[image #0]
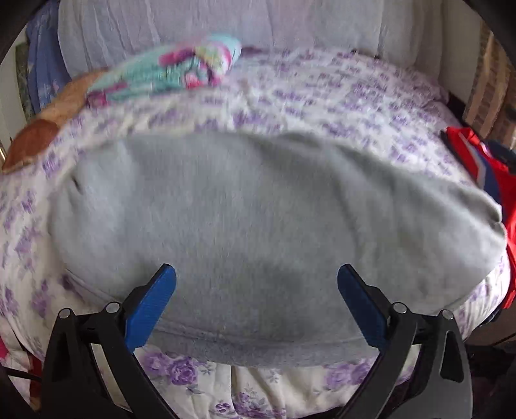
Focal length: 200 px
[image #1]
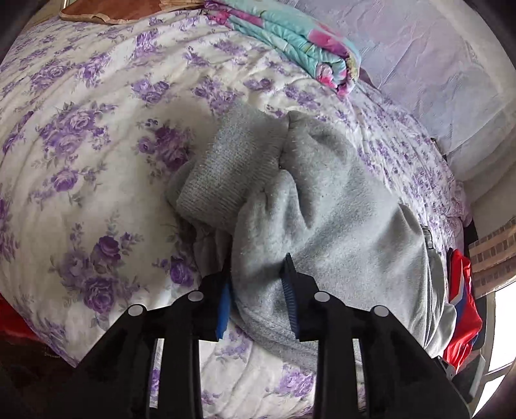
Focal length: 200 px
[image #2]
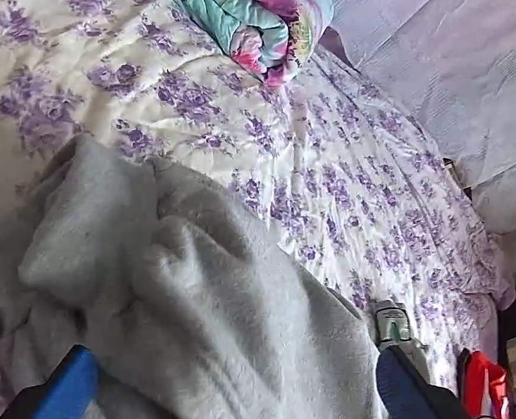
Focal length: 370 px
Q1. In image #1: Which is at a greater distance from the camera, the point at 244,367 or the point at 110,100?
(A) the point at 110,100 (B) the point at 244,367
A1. (A) the point at 110,100

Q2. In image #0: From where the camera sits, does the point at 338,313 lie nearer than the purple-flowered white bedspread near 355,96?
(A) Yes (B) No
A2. (A) Yes

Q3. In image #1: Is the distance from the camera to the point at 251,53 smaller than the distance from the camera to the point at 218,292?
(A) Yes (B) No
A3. (B) No

